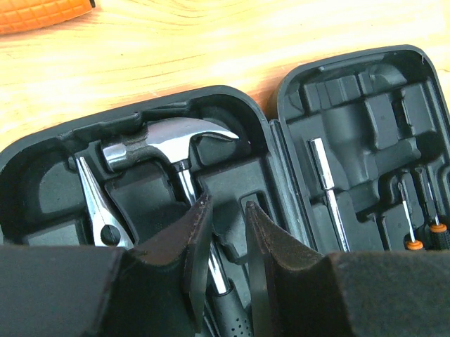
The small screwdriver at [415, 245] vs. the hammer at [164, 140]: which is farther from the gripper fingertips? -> small screwdriver
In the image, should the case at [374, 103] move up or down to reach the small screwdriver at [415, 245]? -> down
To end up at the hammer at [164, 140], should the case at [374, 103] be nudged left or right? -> left
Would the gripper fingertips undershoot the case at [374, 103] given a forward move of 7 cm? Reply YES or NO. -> YES.
